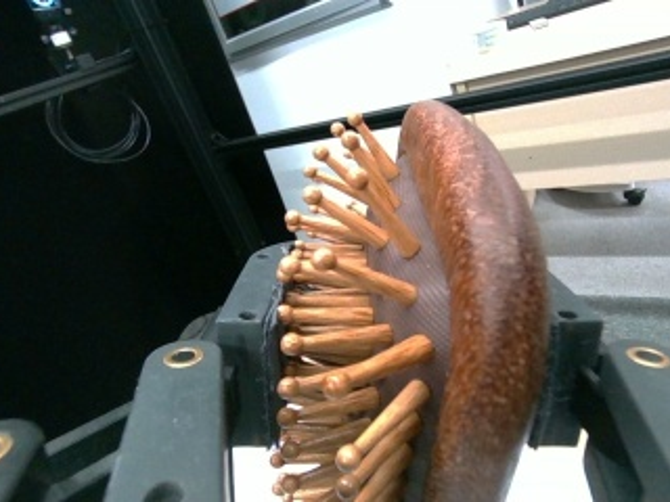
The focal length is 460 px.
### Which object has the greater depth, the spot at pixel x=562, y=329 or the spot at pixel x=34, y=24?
the spot at pixel x=34, y=24

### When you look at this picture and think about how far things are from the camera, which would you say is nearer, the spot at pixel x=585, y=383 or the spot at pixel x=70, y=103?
the spot at pixel x=585, y=383

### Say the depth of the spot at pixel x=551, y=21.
1.144 meters

